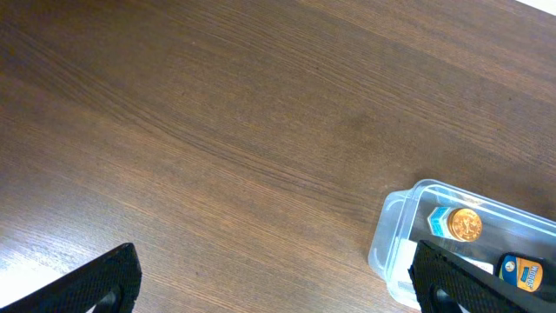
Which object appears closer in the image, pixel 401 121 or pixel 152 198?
pixel 152 198

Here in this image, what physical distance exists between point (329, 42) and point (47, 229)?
47.4cm

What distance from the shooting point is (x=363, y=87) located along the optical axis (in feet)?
1.377

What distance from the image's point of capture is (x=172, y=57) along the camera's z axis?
1.354ft

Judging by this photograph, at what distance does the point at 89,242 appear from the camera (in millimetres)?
372

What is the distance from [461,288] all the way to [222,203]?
1.118ft

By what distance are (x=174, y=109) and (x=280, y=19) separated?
0.688ft

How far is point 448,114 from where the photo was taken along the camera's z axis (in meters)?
0.419

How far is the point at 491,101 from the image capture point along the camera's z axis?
42.5 cm

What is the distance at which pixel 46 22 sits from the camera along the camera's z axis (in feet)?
1.352

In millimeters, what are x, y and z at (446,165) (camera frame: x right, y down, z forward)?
(244, 12, 408)

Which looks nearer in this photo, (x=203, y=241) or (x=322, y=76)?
(x=203, y=241)

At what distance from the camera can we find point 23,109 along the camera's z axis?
0.392 meters

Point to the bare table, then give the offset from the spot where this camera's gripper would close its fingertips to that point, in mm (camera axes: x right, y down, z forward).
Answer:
(218, 129), offset (-85, -72, 305)

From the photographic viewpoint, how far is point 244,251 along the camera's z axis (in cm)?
38.0

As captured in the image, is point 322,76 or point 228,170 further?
point 322,76

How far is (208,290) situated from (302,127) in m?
0.256

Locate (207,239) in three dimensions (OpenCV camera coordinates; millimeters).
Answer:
(-97, 111, 380)
